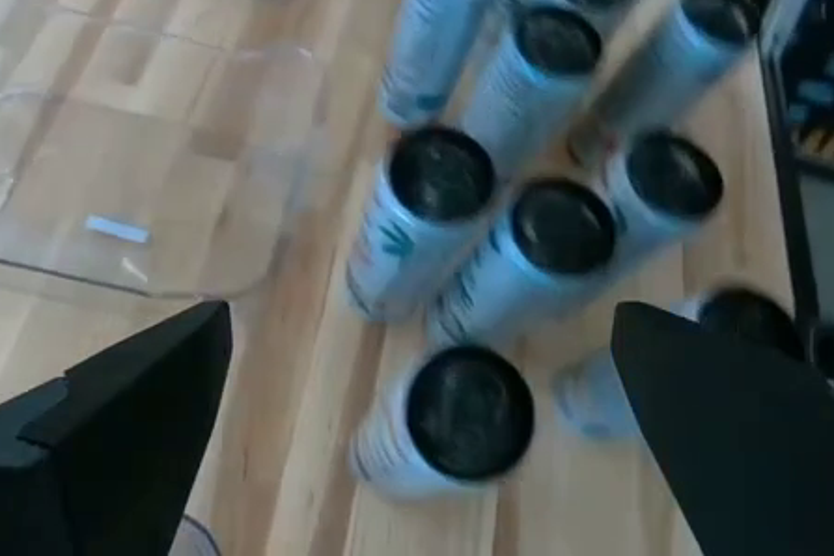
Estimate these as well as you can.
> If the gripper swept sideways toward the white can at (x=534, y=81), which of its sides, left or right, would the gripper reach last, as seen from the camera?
right
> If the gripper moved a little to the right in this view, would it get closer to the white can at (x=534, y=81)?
yes
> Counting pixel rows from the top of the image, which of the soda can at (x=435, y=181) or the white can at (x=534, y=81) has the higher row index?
the soda can
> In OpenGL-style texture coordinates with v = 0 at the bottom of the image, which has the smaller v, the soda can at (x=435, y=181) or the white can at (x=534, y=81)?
the soda can
